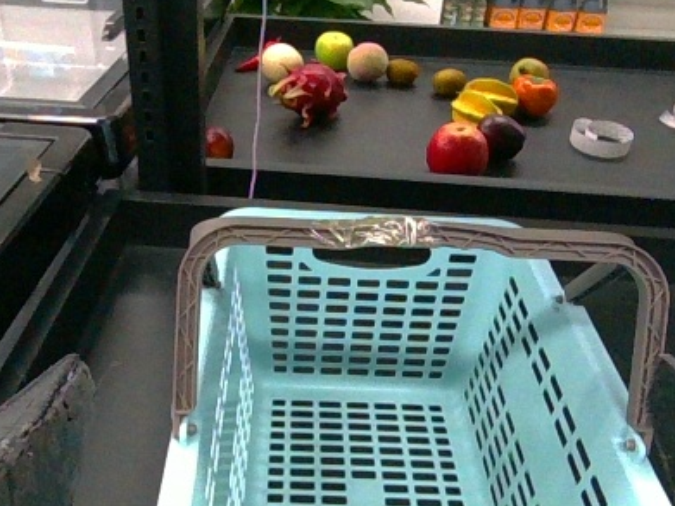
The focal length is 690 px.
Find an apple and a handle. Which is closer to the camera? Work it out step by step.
Apple: at (458, 145), depth ≈ 107.7 cm
Handle: at (401, 232), depth ≈ 38.9 cm
Compare the depths: 38.9 < 107.7
Closer to the camera: handle
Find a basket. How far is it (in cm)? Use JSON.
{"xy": [408, 465], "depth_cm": 63.6}
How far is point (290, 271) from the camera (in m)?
0.653
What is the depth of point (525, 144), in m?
1.239
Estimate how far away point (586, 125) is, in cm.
126.1
